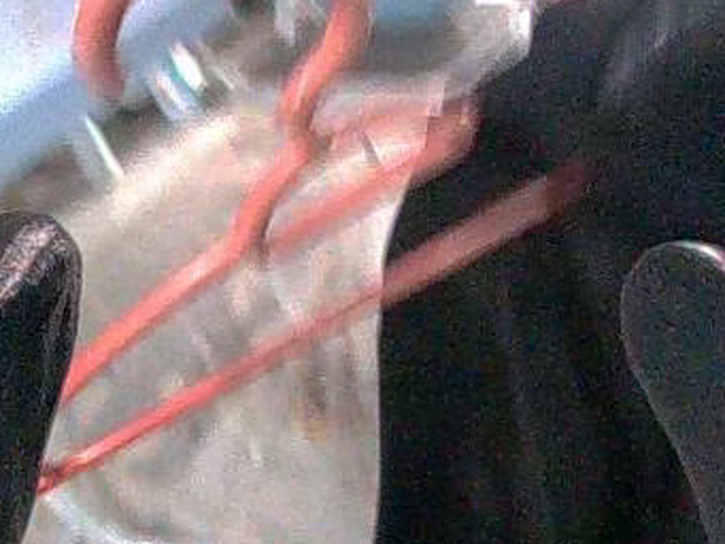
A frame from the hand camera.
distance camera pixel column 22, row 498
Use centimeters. Approximately 8.2 cm.
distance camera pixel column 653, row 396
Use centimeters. Approximately 10.0 cm.
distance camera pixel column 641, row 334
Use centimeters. Approximately 10.1 cm.
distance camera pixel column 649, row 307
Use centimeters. Approximately 10.0 cm.
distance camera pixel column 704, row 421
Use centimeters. Approximately 9.0 cm.
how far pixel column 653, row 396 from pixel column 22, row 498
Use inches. Approximately 2.7 in.
